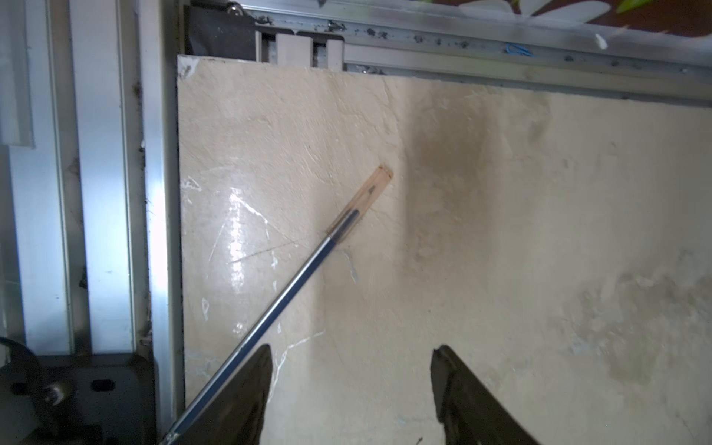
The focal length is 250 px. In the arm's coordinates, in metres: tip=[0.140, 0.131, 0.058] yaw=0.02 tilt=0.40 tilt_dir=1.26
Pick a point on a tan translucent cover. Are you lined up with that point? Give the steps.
Tan translucent cover: at (362, 201)
Where the gripper would land: (342, 302)
Error right in the picture ≈ 0.012 m
Error up in the picture ≈ 0.056 m
Picture right, in the arm's axes = (cos(yaw), sin(yaw)) = (cos(0.02), sin(0.02)) = (1.000, 0.020)
Picture up, in the arm's axes = (-sin(yaw), cos(yaw)) = (-0.020, 1.000)
Move = error right × picture right + error up × picture up = 0.012 × (1.000, 0.020) + 0.056 × (-0.020, 1.000) = (0.011, 0.056) m
New position = tip + move = (0.140, 0.131) + (0.011, 0.056) = (0.151, 0.187) m
Length of the move = √(0.011² + 0.056²) = 0.057 m
Lined up (within 0.02 m)? 0.057 ≥ 0.02, so no
